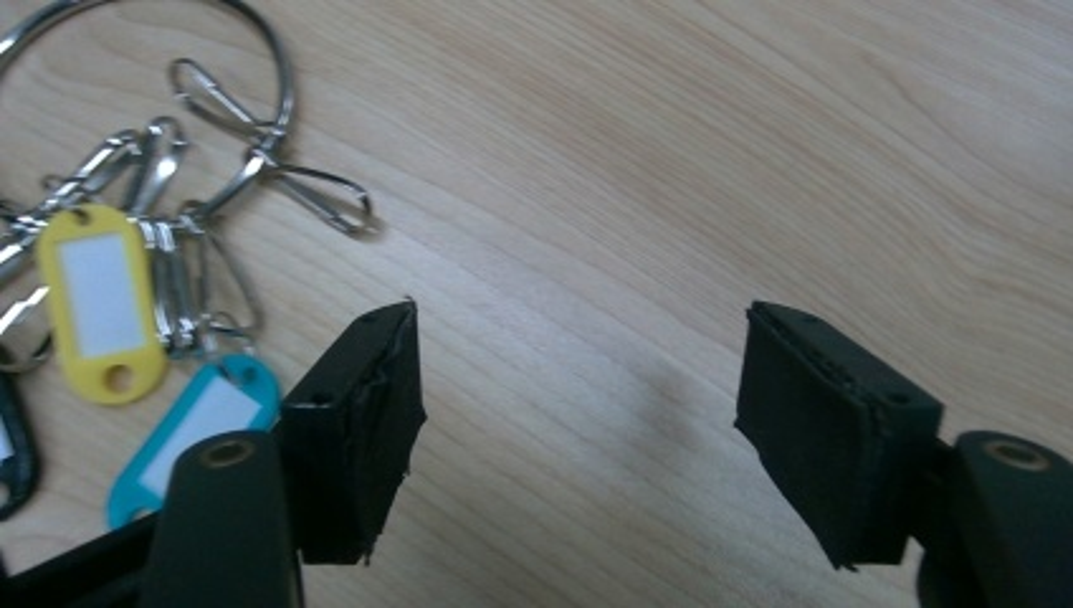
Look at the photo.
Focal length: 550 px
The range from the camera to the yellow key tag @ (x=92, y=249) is 128 millimeters.
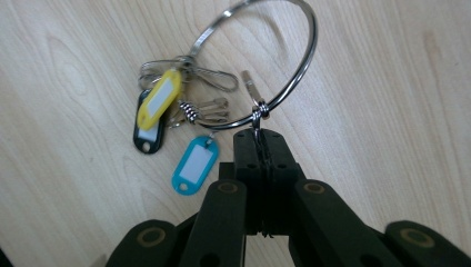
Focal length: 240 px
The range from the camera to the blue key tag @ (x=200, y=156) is 162 millimeters.
